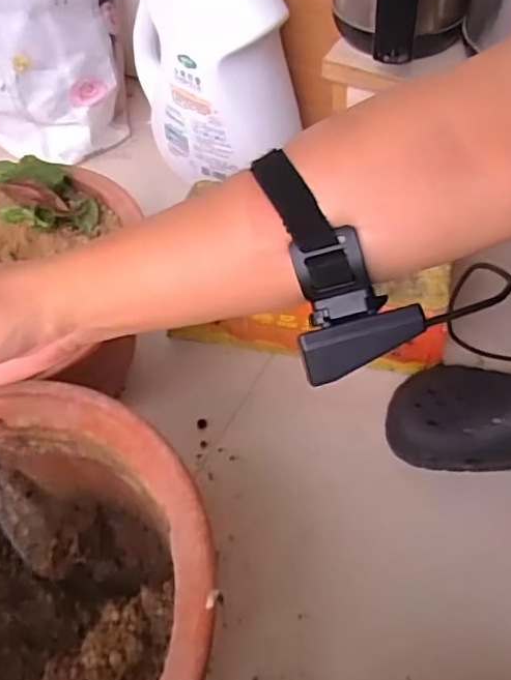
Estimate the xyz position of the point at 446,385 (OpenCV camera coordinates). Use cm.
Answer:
(18.7, 4.2, 64.1)

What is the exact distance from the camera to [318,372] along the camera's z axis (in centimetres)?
35.7

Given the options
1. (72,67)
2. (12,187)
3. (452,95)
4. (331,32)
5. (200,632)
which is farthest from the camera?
(72,67)

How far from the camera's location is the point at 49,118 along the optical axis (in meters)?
0.869

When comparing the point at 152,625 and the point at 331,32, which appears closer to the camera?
the point at 152,625

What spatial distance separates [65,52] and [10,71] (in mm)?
73

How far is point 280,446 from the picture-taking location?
676mm

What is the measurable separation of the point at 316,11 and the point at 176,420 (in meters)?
0.501

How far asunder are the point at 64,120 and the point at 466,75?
70.9cm

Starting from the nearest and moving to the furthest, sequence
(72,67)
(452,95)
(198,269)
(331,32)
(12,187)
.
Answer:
(452,95) → (198,269) → (12,187) → (331,32) → (72,67)

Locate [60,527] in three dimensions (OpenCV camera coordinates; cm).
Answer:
(-14.1, 13.1, 52.0)

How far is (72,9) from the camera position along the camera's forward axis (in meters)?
0.772

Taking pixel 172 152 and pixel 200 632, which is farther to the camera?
pixel 172 152

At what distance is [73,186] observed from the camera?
64.3 centimetres

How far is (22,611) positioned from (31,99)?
60.5cm

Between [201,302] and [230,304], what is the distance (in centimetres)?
1.6

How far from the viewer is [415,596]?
1.991 ft

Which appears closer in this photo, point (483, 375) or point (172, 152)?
point (483, 375)

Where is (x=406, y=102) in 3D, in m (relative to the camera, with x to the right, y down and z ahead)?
(0.078, -0.123, 0.314)

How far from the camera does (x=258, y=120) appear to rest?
75.2 centimetres

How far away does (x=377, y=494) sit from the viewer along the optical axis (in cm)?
65.1

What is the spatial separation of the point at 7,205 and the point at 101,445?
0.260 metres

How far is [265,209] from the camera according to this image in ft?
1.084
